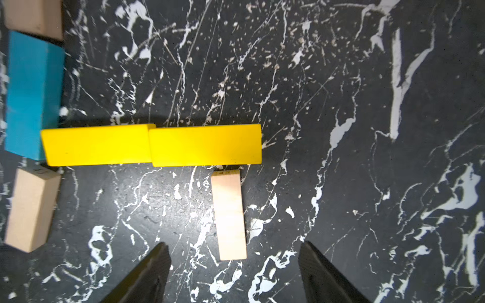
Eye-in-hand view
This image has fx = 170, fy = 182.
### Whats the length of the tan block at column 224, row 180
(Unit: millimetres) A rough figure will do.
77

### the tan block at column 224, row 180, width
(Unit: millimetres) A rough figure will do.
24

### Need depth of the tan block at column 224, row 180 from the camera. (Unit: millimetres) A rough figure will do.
144

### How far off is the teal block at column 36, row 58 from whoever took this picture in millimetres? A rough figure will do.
129

